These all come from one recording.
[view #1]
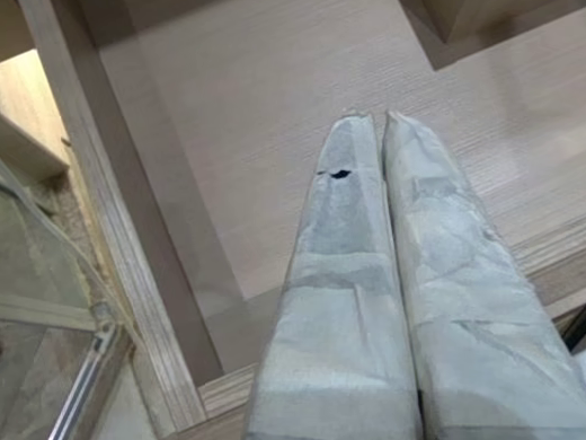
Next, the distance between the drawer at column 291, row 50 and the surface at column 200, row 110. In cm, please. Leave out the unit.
8
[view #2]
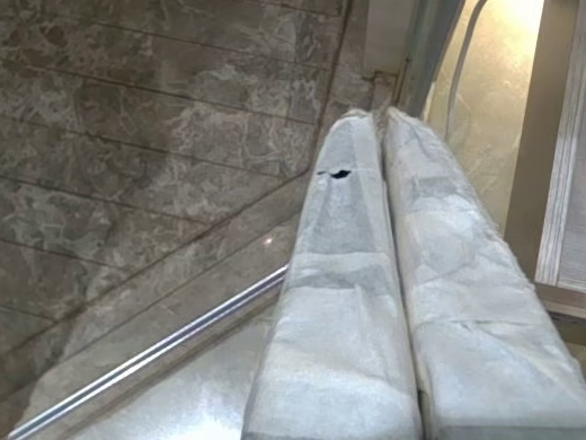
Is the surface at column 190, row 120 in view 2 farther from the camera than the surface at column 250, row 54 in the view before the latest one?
Yes.
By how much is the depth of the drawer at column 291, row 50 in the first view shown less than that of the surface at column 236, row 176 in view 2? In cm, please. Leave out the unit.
34
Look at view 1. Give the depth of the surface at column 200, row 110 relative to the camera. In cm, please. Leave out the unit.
50
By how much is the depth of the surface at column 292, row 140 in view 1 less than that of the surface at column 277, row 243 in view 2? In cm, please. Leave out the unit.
33
